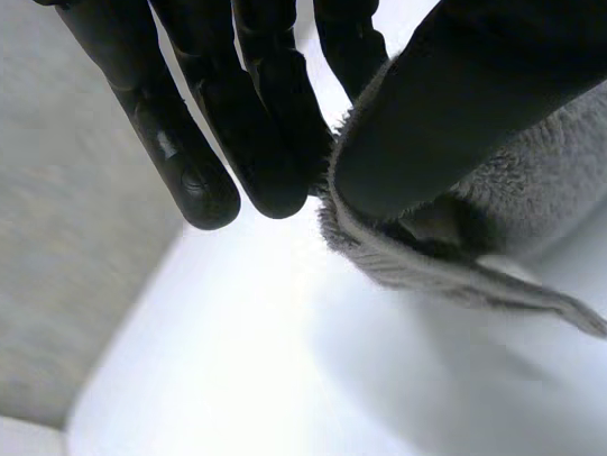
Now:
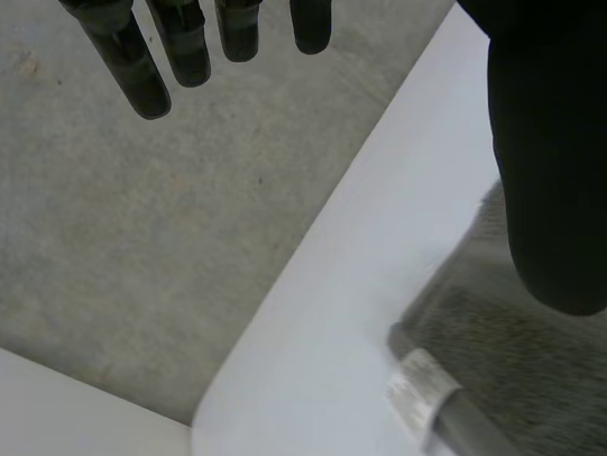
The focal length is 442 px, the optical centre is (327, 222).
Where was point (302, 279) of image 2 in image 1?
[169, 289]
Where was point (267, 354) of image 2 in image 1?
[139, 356]
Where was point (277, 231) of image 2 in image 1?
[145, 248]
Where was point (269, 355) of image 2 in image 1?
[141, 356]
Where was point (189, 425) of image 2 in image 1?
[62, 430]
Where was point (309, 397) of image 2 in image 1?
[175, 385]
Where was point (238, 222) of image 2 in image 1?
[107, 241]
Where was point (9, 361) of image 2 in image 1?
out of view
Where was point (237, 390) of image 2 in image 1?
[111, 390]
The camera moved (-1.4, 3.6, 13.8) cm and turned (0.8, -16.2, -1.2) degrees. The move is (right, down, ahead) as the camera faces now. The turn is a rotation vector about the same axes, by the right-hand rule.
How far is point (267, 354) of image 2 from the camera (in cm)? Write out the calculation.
Match in image 1: (139, 356)
Lens distortion: small
Corrected for the turn = (139, 356) rotated by (-0.8, 16.2, 1.2) degrees = (271, 350)
Parallax in x = 271 − 267 = 4 px, too small to triangulate
Depth ≈ 53.3 cm
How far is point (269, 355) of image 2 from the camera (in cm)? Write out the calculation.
Match in image 1: (141, 356)
Lens distortion: small
Corrected for the turn = (141, 356) rotated by (-0.8, 16.2, 1.2) degrees = (273, 350)
Parallax in y = 350 − 355 = -5 px, too small to triangulate
Depth ≈ 52.4 cm
